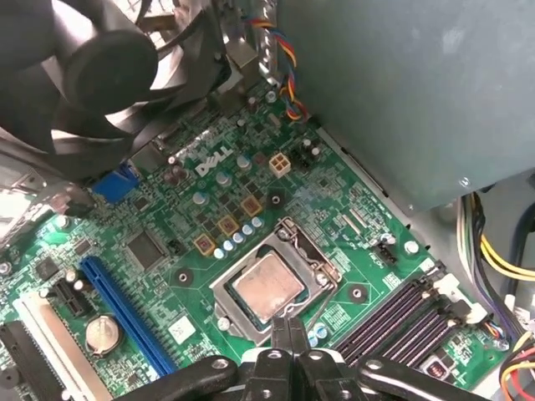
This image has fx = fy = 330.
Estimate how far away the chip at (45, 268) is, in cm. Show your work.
Real span ~ 1.2 cm
Endpoints: (38, 275), (53, 262)
Span in pixels = sqrt((53 - 38)**2 + (275 - 262)**2) = 20 px
Depth = focal length * real span / span in pixels = 330 * 1.2 / 20 = 19.8 cm
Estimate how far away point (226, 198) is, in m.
0.208
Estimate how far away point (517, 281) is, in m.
0.198
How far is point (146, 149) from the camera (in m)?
0.197
